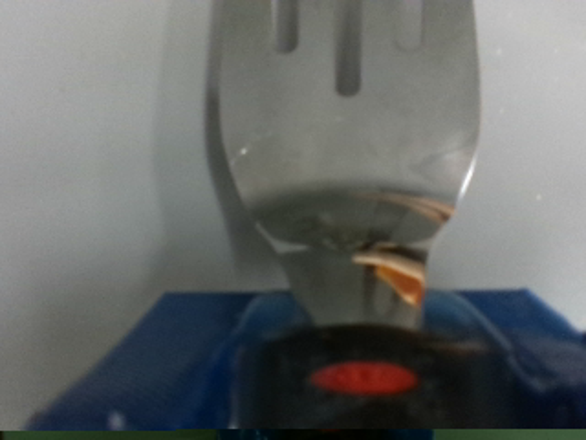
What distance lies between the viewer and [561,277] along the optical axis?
0.115m

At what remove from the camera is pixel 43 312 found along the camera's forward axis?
0.115 m

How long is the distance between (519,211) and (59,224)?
0.095m

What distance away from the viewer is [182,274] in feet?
0.376

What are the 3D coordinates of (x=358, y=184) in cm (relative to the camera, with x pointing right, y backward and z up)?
(1.0, -10.1, 0.6)

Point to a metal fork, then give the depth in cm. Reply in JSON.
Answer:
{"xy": [345, 129], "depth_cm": 10.1}

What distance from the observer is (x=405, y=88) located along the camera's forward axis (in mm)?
102

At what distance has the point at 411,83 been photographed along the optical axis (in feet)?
0.334

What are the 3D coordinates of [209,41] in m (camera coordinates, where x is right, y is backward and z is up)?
(-0.019, -0.116, 0.037)

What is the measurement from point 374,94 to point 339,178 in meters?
0.017

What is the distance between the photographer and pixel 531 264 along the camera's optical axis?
0.115m

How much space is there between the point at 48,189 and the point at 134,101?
2.5 cm

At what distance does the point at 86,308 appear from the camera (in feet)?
0.376

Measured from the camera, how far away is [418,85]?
0.102m

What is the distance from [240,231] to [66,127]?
42 millimetres
